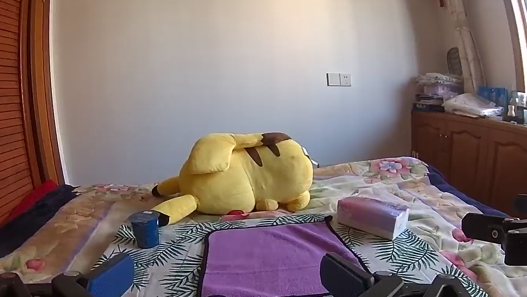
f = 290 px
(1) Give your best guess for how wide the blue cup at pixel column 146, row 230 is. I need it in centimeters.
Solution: 5.4 cm or so.
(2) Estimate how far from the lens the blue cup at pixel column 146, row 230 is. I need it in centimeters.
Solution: Depth: 56.9 cm.
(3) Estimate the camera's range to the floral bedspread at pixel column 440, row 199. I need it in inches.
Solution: Estimated at 29.1 in.
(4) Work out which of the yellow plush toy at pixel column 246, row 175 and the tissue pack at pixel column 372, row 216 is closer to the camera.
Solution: It looks like the tissue pack is nearer.
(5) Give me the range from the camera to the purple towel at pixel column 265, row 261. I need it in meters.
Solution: I'd say 0.501 m.
